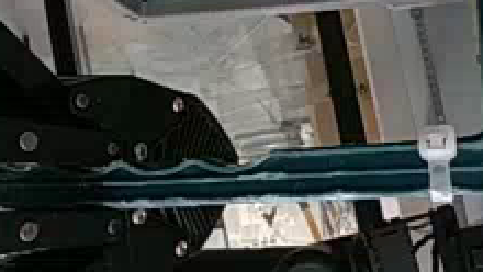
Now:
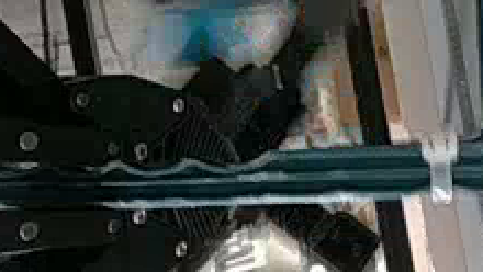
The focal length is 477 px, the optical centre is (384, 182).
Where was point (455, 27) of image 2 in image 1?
[431, 66]
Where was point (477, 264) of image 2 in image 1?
out of view
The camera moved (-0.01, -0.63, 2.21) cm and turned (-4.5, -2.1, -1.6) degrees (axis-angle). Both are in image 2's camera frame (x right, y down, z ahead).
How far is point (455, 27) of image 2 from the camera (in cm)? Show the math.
Same point in image 1: (431, 66)
Lens distortion: small
With the camera's turn undone = (431, 66) rotated by (4.5, 2.1, 1.6) degrees = (454, 27)
Parallax in x = 454 - 455 = -1 px, too small to triangulate
Estimated depth ≈ 72.7 cm
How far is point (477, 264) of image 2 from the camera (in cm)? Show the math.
Same point in image 1: out of view, so can't triangulate
Estimated depth ≈ 70.5 cm
